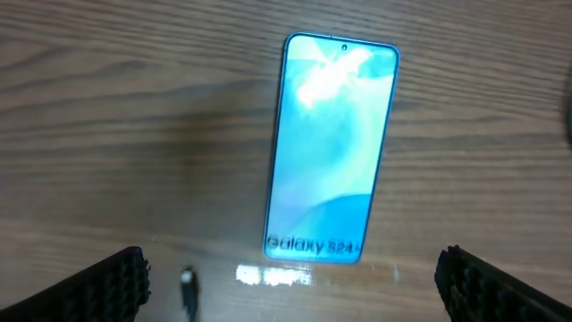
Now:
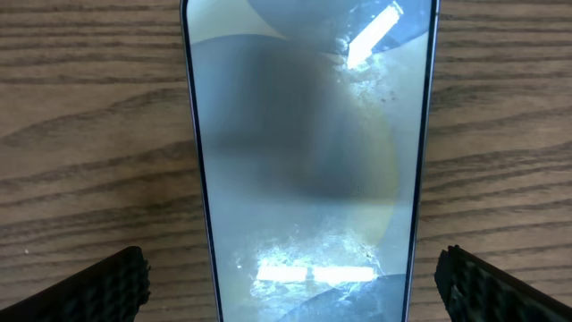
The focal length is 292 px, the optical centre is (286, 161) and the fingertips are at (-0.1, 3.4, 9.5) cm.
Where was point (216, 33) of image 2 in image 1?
[299, 57]
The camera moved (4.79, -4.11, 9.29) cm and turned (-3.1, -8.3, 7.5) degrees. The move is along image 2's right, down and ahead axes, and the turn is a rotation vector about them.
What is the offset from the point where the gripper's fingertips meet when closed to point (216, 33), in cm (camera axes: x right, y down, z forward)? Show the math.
In image 1: (299, 57)
Lens distortion: small
With the camera's turn undone = (299, 57) rotated by (3.1, 8.3, -7.5) degrees = (327, 34)
Shift in x = 327 − 216 = 111 px
Pixels from centre = 327 − 286 = 41 px
Depth = (focal length × move right − pixels from centre × move ahead) / shift = (292 × 4.79 − 41 × 9.29) / 111 = (1398.68 − 380.89) / 111 = 1017.79 / 111 = 9.2 cm
Right of the camera = (x − centre x) × depth / focal length = (216 − 286) × 9.2 / 292 = -2.2 cm
Down from the camera = (y − centre y) × depth / focal length = (33 − 161) × 9.2 / 292 = -4.0 cm
From the fingertips = (right, down, depth) − fingertips = (-2.2, -4.0, 9.2) − (-0.1, 3.4, 9.5) = (-2.1, -7.4, -0.3) cm
Between the fingers? no
